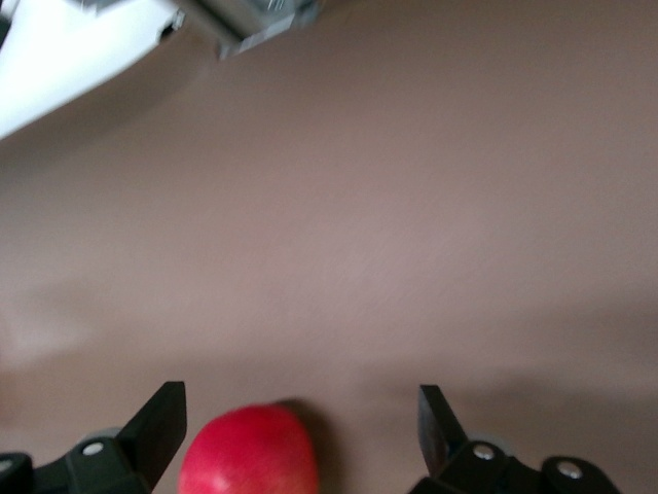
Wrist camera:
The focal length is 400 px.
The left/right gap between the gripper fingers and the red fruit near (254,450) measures 2.9 cm left.
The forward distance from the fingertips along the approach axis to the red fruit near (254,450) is 3.5 cm.
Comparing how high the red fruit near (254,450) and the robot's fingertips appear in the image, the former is lower.
